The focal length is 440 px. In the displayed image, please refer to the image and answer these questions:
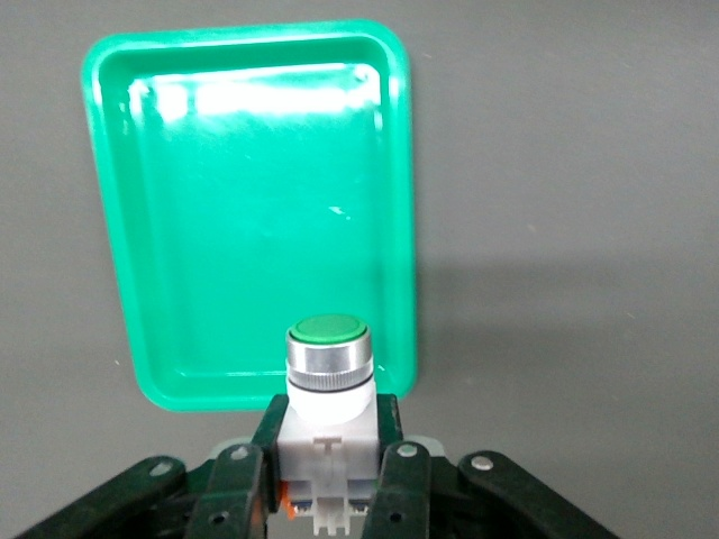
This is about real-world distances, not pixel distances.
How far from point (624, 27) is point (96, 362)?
57.2 centimetres

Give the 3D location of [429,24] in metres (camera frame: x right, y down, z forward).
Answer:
(0.055, -0.207, 0.357)

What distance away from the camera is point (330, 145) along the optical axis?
0.38m

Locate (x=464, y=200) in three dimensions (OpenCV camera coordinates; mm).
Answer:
(91, -66, 390)

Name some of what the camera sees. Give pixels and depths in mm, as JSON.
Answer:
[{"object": "green cap", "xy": [328, 329], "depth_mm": 147}, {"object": "tray", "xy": [225, 201], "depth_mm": 394}]

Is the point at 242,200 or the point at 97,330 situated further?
the point at 97,330

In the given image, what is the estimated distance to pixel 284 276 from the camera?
409mm

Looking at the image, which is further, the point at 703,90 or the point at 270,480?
the point at 703,90

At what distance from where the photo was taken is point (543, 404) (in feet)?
1.43

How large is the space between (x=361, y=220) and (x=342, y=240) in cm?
2.6

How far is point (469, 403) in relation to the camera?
438 millimetres

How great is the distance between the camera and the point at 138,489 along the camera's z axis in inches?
3.97

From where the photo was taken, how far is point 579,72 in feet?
1.19

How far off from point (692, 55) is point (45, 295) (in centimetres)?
62.0

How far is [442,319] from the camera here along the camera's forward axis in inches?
16.43

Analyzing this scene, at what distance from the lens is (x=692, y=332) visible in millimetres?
414

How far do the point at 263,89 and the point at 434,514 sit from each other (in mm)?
357

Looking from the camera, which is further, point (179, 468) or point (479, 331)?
point (479, 331)
